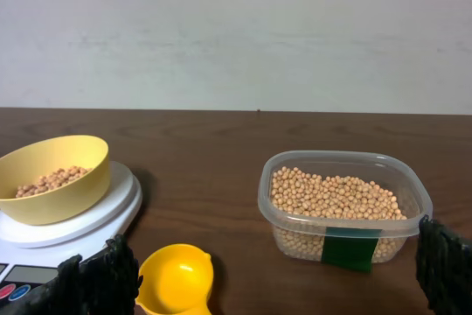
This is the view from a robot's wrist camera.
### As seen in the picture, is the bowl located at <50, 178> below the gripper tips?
no

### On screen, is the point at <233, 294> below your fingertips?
yes

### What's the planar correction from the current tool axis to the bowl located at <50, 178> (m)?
left by 0.255 m; down by 0.089 m

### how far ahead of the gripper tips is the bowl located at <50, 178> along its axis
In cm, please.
21.5 cm

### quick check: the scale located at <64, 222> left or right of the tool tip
left

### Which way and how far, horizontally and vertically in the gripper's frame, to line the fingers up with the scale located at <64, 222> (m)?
left by 0.208 m; down by 0.110 m

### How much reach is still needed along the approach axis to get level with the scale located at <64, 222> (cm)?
15.9 cm

